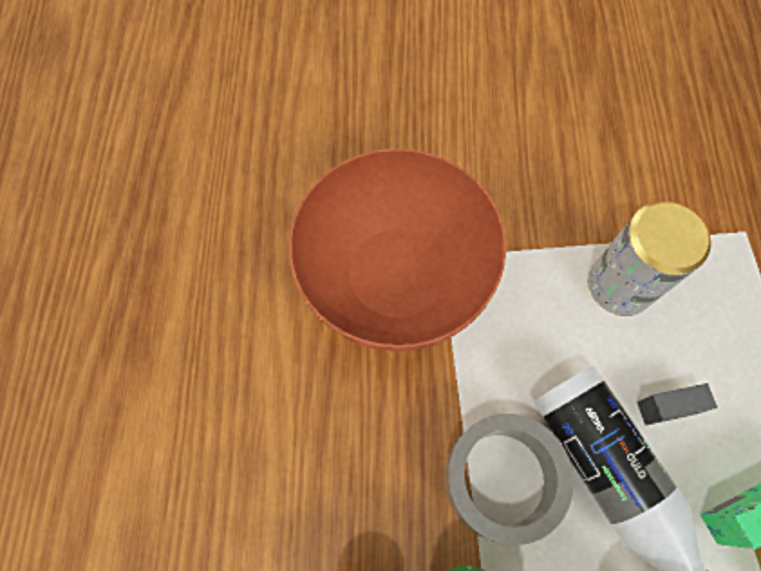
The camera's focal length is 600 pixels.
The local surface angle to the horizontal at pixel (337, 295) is 41°.
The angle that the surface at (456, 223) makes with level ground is 47°.
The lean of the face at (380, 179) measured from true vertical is 28°.
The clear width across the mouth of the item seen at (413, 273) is 7.4 inches.
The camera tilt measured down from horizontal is 70°.
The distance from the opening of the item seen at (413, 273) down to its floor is 2.9 inches.
